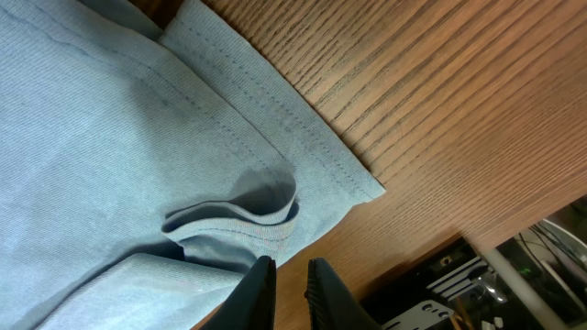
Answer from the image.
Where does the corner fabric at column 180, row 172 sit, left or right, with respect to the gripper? left
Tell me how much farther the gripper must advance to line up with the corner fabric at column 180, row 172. approximately 5 centimetres
